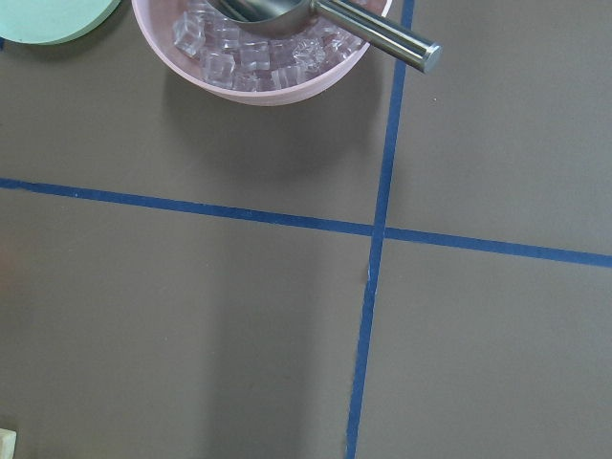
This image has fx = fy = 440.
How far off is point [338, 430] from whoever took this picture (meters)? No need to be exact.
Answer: About 0.39 meters
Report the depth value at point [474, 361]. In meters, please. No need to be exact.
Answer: About 0.38 meters
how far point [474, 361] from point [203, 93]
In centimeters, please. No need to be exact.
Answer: About 35 centimeters
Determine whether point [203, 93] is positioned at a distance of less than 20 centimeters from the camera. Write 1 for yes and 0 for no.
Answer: 0
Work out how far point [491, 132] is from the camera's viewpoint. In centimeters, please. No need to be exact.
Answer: About 40 centimeters
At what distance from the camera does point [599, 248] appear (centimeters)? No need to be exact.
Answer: About 38 centimeters
